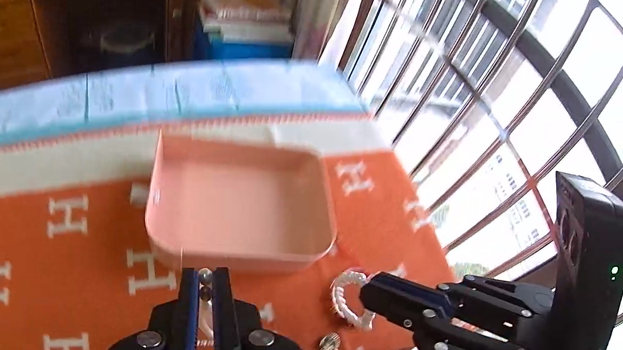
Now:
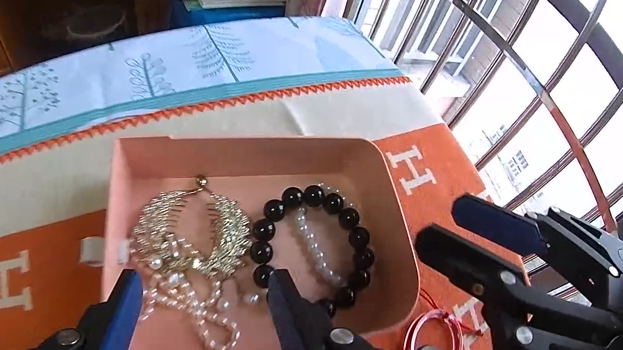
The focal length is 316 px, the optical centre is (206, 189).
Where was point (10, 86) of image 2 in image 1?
[74, 87]
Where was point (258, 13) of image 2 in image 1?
[268, 50]
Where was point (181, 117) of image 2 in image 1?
[198, 125]
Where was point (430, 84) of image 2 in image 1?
[413, 120]
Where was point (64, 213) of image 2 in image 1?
[116, 176]
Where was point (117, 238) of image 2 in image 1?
[155, 191]
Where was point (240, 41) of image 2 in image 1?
[246, 78]
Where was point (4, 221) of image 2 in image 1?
[72, 176]
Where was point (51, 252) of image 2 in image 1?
[105, 198]
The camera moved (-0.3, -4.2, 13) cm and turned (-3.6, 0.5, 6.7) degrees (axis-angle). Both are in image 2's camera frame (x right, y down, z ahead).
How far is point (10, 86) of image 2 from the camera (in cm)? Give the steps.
Same point in image 1: (74, 87)
Lens distortion: too large to triangulate
Depth ~ 28.4 cm
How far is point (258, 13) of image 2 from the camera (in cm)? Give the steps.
Same point in image 1: (268, 50)
Lens distortion: too large to triangulate
Depth ~ 71.6 cm
